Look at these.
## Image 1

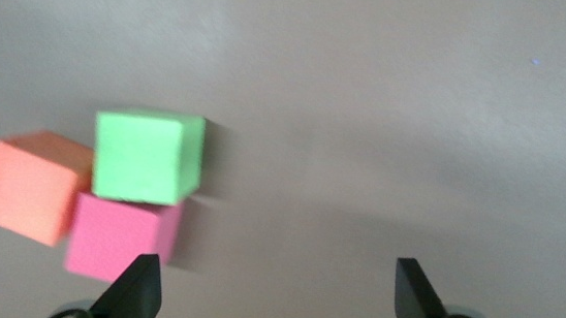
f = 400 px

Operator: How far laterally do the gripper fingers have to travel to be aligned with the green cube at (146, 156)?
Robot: left 10.2 cm
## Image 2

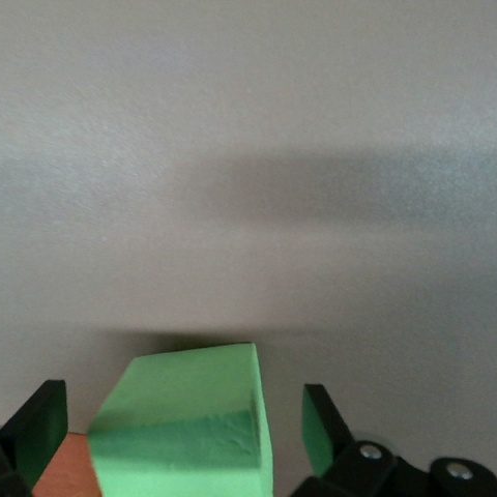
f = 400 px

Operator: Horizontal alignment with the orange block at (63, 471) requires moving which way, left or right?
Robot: left
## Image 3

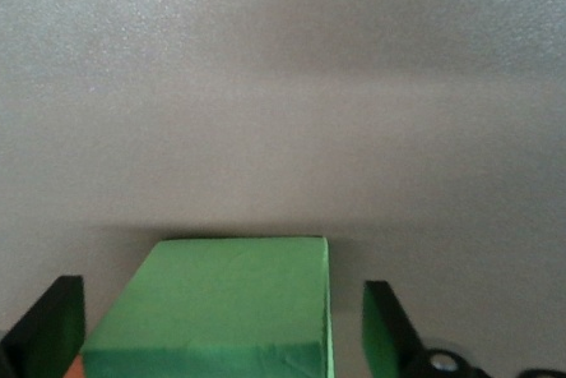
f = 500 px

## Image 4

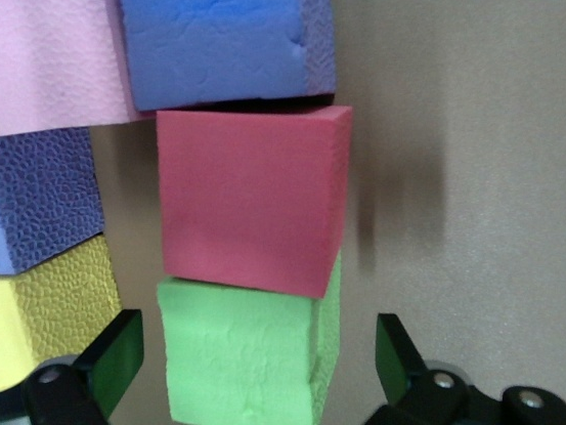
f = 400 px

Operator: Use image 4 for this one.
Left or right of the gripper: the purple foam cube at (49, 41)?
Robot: left
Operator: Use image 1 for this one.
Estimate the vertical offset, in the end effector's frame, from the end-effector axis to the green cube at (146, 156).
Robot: up 3.1 cm
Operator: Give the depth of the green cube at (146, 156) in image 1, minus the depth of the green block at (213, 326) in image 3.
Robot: 16.2 cm
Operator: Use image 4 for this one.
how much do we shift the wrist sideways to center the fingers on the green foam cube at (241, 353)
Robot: left 0.5 cm
